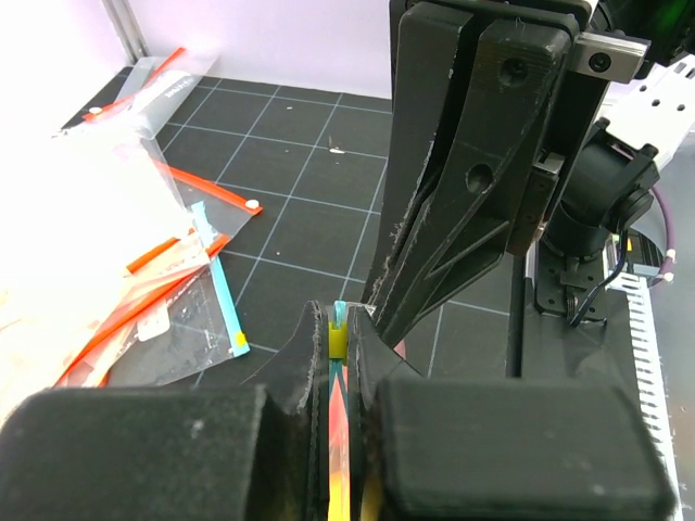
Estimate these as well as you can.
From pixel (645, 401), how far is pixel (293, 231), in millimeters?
401 mm
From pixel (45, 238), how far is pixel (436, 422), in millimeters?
609 mm
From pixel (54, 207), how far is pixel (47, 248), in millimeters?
67 mm
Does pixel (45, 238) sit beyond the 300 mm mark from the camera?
yes
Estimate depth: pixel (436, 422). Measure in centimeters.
3.3 cm
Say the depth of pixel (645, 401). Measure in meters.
0.386 m
